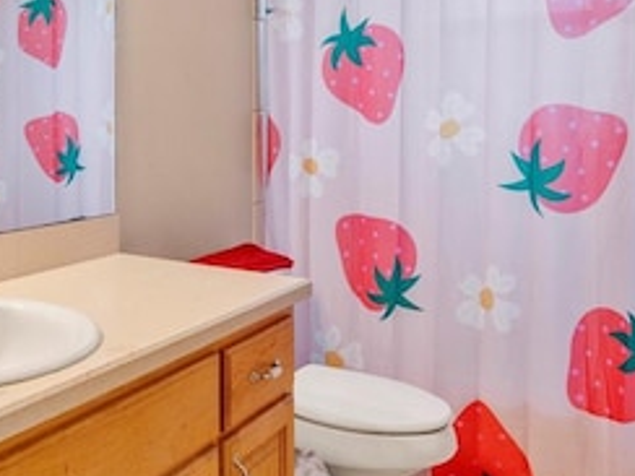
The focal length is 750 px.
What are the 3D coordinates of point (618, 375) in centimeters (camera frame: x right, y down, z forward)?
(75, 34, 219)

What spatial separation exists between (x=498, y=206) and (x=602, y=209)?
256mm

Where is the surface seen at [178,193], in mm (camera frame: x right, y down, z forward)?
(-401, -128, 2120)

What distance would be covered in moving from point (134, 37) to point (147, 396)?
1062mm

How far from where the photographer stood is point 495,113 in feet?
7.21

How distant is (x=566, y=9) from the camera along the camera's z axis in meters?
2.08

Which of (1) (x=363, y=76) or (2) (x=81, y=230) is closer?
(2) (x=81, y=230)

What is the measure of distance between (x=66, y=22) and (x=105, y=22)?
0.37ft

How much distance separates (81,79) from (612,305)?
149cm

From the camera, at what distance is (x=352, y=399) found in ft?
6.91

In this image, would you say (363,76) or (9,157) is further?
(363,76)

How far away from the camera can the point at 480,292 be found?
230cm

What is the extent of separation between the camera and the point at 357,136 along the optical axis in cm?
235

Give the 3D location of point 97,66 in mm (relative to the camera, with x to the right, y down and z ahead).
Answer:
(-547, -426, 1782)

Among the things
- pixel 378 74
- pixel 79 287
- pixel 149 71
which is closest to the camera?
pixel 79 287

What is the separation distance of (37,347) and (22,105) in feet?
2.03

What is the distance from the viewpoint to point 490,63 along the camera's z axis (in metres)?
2.17

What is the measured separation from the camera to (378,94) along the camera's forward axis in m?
2.31

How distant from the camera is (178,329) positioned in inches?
47.9

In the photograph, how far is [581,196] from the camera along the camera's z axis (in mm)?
2147

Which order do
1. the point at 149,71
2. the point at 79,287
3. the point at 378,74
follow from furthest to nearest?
the point at 378,74 > the point at 149,71 > the point at 79,287

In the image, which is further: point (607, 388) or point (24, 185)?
point (607, 388)

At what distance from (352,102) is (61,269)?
1.08 metres
